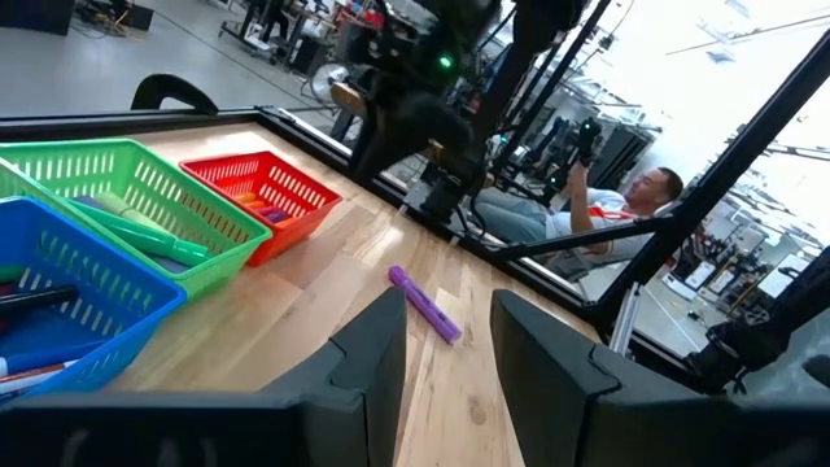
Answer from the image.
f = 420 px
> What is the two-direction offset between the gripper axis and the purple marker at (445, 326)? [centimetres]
2.0 to the right and 19.7 down
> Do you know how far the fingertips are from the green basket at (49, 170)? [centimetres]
33.8
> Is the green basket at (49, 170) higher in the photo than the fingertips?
yes
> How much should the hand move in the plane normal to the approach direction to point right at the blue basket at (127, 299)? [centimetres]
18.2 to the left and 6.3 down
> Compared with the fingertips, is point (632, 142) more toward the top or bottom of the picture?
top
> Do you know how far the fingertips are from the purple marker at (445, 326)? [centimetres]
36.8
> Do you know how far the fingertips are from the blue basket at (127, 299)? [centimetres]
22.7
